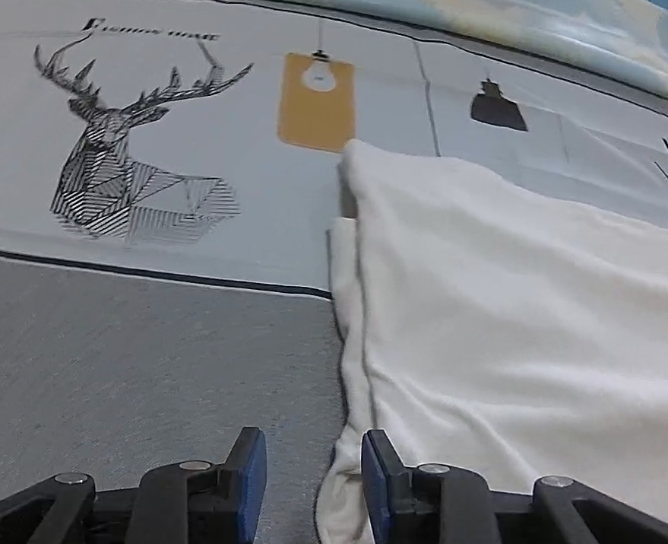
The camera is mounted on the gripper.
How far from the camera would you say point (210, 273) is?
1) 32 cm
2) 17 cm
1) 32 cm
How far is point (80, 270) from me, looking through this camera?
1) 69 cm
2) 30 cm
3) 46 cm
4) 104 cm
2) 30 cm
Point (603, 100) vs point (371, 158): is the first one nearer the camera?
1) No
2) Yes
1) No
Give the depth of point (157, 454) relative to the camera.
1) 6 cm
2) 12 cm
3) 3 cm
4) 26 cm
4) 26 cm
20 cm: is point (372, 40) farther than that from the camera?
1) Yes
2) No
1) Yes
How far back from the lens is point (341, 351)?
1) 15 cm
2) 31 cm
2) 31 cm
